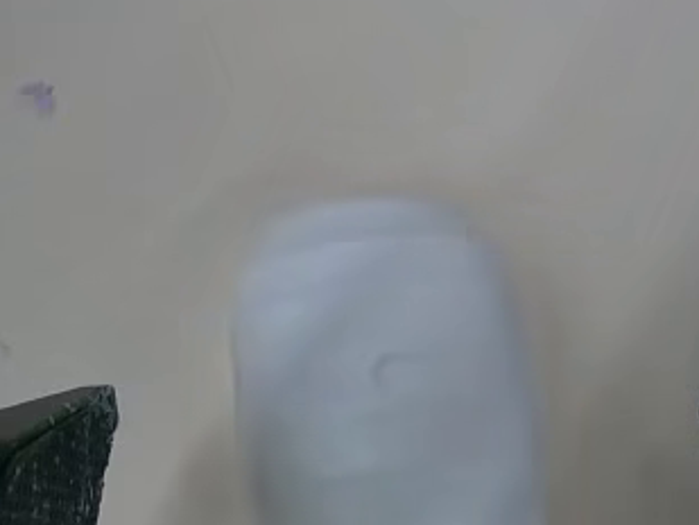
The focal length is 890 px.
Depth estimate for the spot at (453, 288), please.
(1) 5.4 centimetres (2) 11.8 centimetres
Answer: (2) 11.8 centimetres
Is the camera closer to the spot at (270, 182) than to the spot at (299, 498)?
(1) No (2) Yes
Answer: (1) No
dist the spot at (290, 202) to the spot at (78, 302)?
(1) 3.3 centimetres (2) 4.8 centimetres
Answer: (1) 3.3 centimetres
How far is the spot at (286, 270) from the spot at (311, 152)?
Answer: 2.0 centimetres
